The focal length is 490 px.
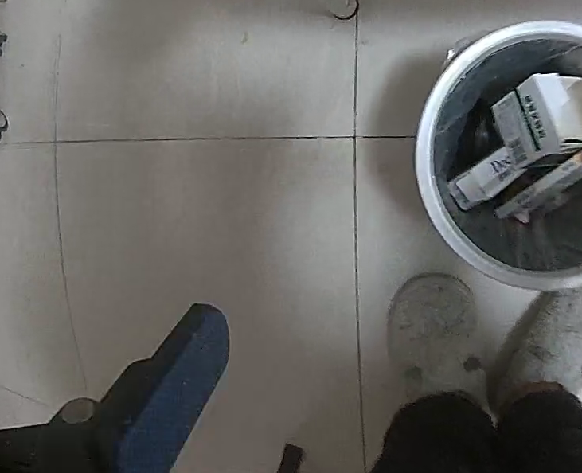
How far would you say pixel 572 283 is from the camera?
0.362m

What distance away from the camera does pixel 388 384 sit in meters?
0.693

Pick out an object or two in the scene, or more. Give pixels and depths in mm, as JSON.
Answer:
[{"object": "pale tiled floor", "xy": [178, 232], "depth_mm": 743}, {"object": "round bin", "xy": [544, 154], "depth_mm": 390}]

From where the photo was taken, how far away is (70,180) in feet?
2.610

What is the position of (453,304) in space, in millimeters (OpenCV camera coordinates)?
(209, 93, 618)

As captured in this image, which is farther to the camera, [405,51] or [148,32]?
[148,32]

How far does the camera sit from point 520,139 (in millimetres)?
412

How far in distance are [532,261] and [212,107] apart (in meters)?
0.489

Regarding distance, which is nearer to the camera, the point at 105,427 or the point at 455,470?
the point at 105,427

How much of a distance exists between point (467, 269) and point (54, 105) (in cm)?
73.3

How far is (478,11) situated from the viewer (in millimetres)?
562

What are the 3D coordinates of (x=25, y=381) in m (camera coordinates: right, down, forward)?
(-0.601, 0.328, 0.936)

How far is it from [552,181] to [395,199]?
9.69 inches

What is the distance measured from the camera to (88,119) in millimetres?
765

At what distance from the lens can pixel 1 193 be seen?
2.828ft

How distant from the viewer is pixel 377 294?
672 millimetres

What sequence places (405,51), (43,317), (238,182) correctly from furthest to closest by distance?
(43,317) > (238,182) > (405,51)

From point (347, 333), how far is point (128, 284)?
14.48 inches
